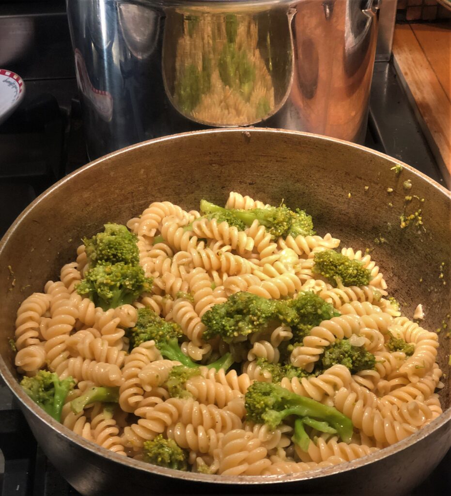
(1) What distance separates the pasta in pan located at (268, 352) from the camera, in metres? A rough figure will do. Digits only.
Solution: 0.47
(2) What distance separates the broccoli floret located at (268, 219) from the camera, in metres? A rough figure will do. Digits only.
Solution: 0.53
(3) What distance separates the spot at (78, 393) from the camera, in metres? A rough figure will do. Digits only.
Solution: 0.45
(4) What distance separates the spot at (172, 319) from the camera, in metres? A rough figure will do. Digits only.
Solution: 0.50
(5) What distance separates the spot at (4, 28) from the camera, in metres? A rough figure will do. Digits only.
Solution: 0.68
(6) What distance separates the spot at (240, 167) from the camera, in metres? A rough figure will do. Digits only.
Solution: 0.55
